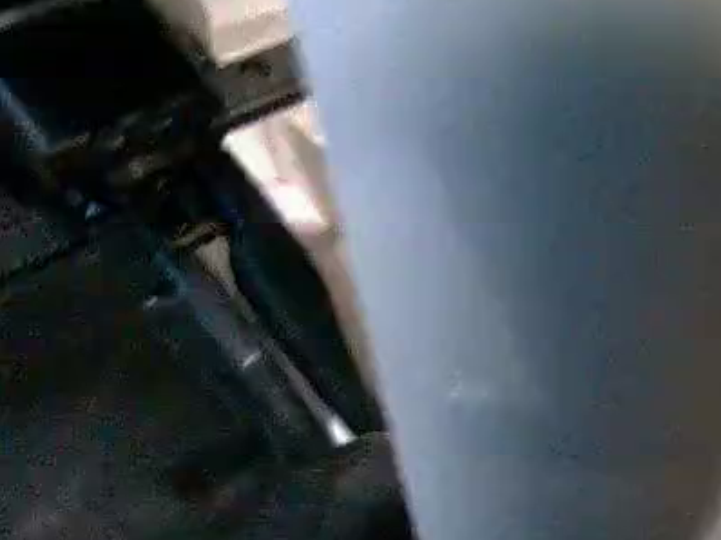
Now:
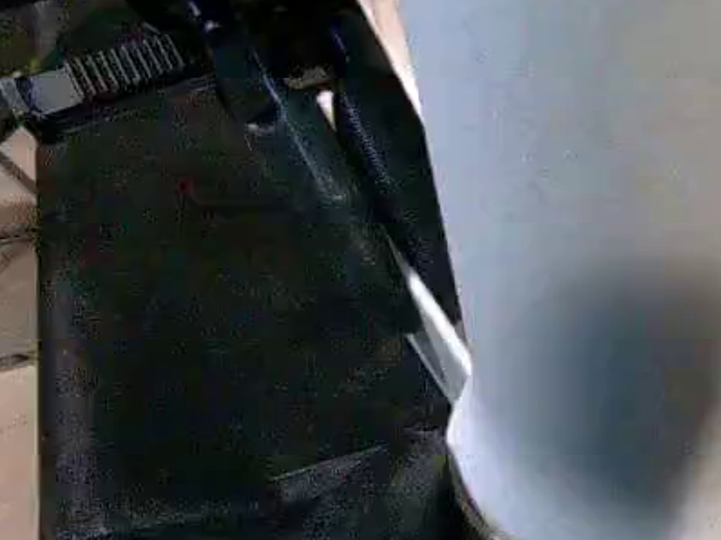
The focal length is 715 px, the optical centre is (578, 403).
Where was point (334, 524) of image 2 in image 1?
on the gripper
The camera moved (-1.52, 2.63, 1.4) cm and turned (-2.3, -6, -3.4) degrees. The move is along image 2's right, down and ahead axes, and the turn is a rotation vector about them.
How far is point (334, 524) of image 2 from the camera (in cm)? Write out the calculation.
Same point in image 1: it moves with the camera, so can't triangulate
Depth ~ 8.1 cm
